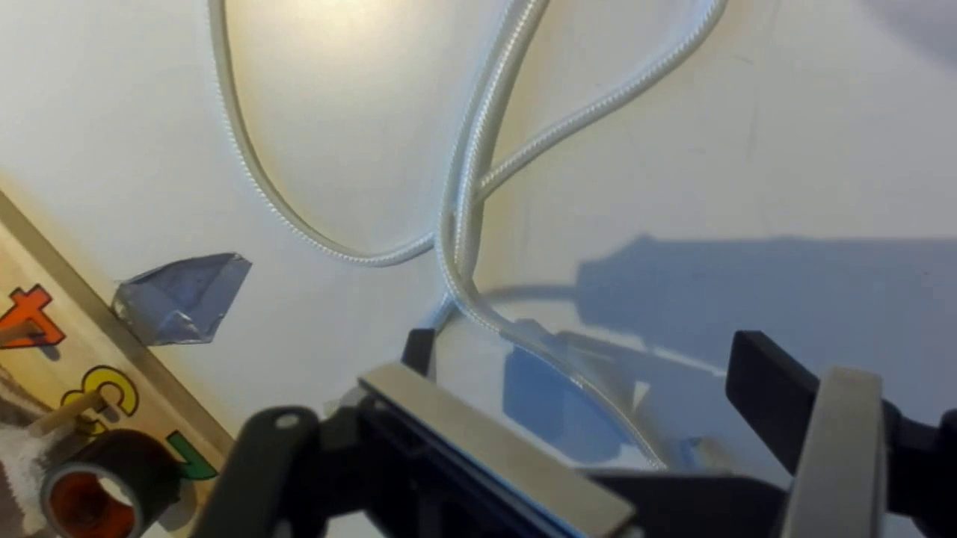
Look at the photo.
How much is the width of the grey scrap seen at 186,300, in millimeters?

Maybe 39 mm.

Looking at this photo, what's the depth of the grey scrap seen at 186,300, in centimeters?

24.6 cm.

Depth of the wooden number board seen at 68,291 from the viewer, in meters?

0.238 m.

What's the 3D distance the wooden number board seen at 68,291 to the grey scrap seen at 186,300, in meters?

Roughly 0.048 m in a straight line.

